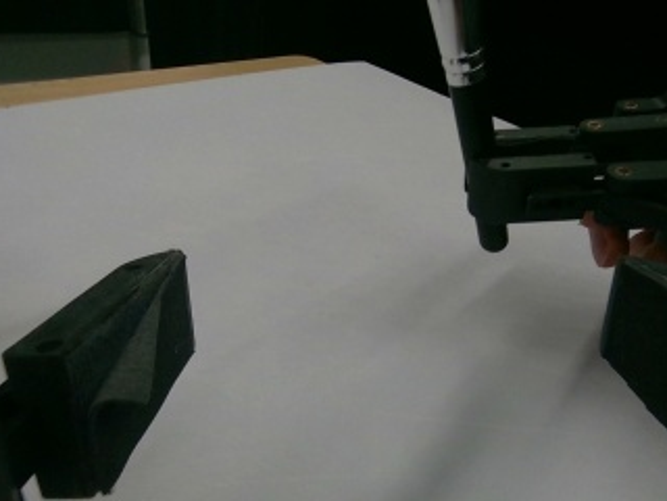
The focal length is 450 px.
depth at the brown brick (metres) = Can't see any brown brick
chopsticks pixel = No chopsticks visible
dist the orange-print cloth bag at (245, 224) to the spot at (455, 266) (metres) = Orange-print cloth bag not visible
